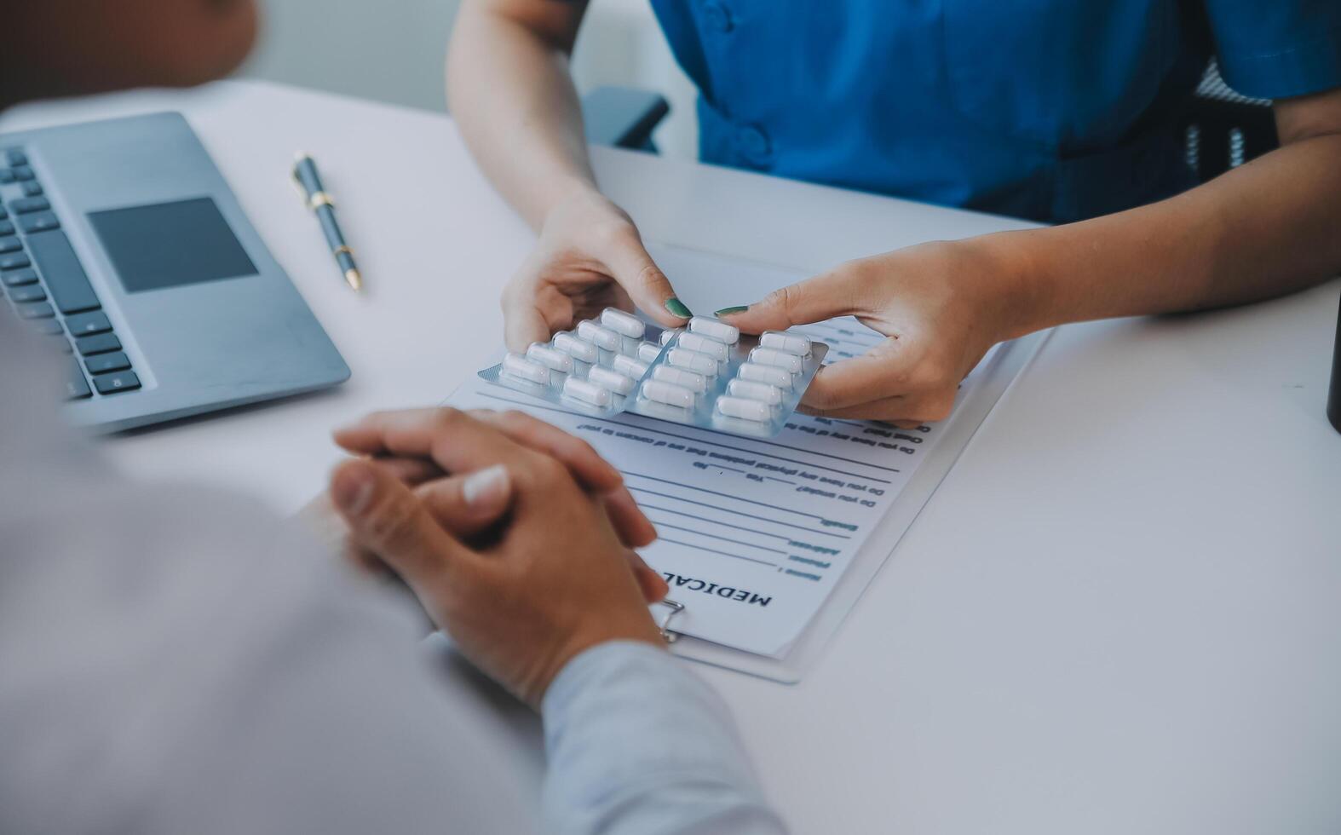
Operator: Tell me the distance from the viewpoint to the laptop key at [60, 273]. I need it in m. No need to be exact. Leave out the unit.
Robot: 0.93
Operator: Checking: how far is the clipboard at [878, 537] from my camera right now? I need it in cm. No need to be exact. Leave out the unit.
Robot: 80
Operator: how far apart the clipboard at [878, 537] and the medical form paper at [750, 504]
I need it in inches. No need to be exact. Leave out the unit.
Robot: 2
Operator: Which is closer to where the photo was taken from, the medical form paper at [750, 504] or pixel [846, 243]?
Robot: medical form paper at [750, 504]
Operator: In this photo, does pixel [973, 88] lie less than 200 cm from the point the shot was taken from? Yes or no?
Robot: Yes
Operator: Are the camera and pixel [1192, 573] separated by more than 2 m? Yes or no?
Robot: No
